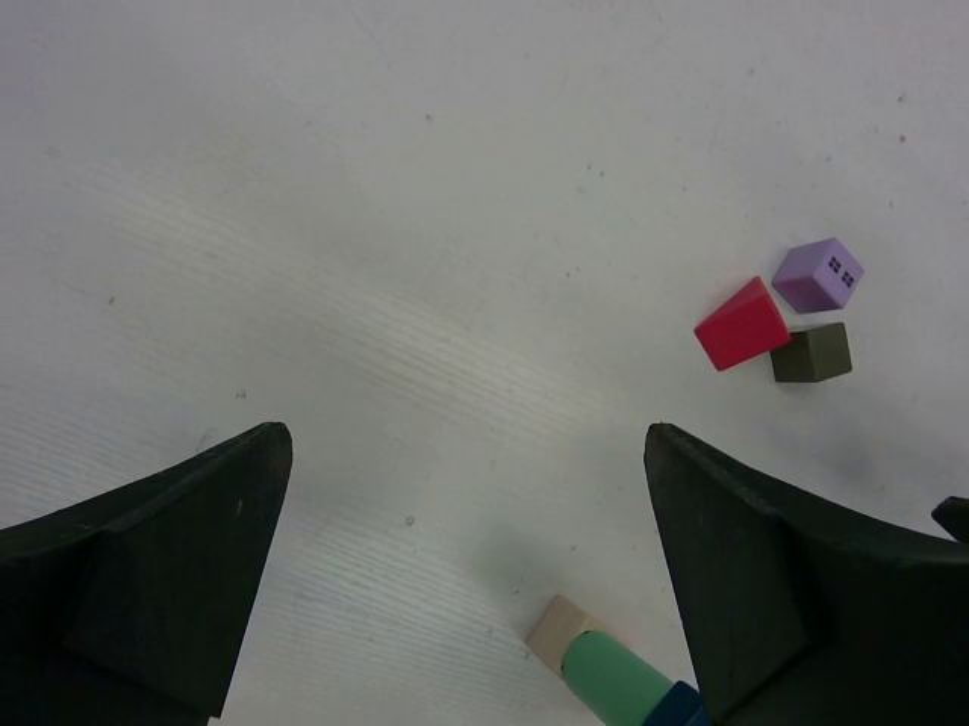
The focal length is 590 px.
Q: Relative to the tan block at (563, 620), does the gripper go away from or toward it when sliding slightly right in the camera's view?
A: toward
Q: If this shot were displayed mirrored, like a selfie preview, is the tan block at (563, 620) on the left or right of the purple cube at (819, 273)?
A: right
Q: Pushing the dark olive cube at (815, 356) leftward: does that bring it nearer the image centre?
A: yes
Q: If I push the dark olive cube at (815, 356) from its right side, will it move away from the centre or toward the centre of the photo?
A: toward the centre
